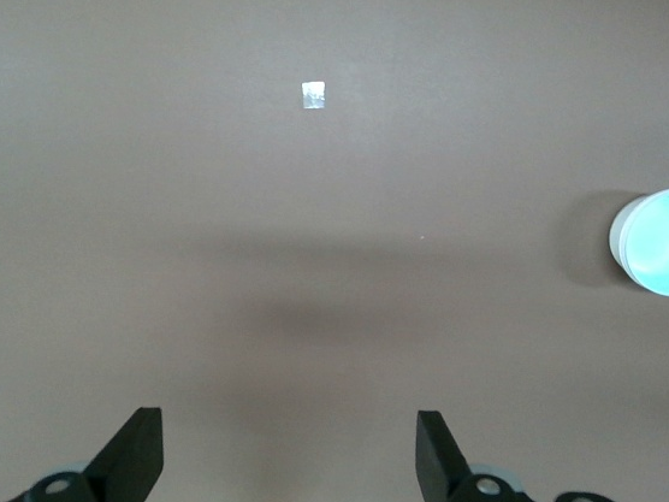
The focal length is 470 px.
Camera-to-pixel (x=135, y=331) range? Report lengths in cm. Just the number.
61.8
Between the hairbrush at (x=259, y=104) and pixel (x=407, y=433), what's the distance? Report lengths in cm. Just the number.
Can't see any hairbrush.
